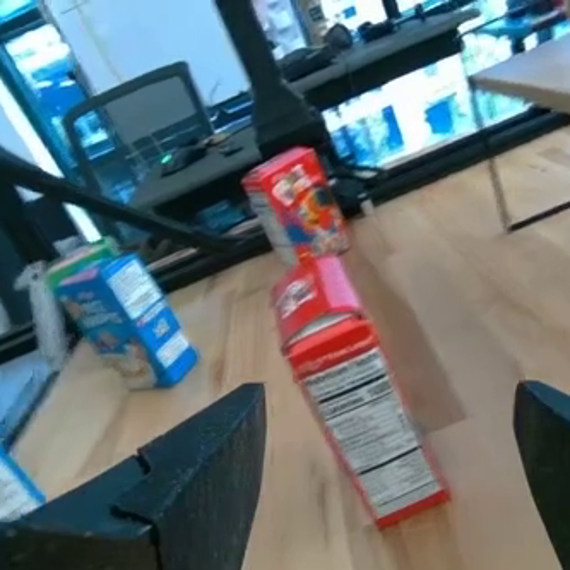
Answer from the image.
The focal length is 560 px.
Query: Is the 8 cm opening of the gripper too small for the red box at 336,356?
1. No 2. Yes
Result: 1
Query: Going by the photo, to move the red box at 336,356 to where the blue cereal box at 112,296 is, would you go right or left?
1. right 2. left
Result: 2
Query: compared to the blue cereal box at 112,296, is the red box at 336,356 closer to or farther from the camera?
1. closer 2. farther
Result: 1
